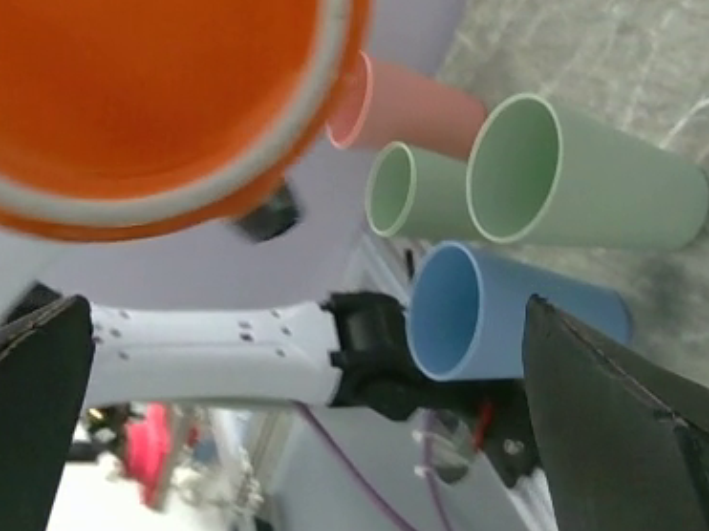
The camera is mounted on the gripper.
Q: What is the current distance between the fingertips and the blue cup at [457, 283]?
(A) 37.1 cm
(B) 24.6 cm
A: A
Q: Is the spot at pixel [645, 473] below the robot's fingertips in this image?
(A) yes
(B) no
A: A
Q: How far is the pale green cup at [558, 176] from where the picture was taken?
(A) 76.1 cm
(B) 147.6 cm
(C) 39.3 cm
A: C
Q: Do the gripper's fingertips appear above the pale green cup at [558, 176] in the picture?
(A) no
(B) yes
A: A
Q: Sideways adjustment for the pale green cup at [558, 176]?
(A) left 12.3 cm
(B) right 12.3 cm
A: B
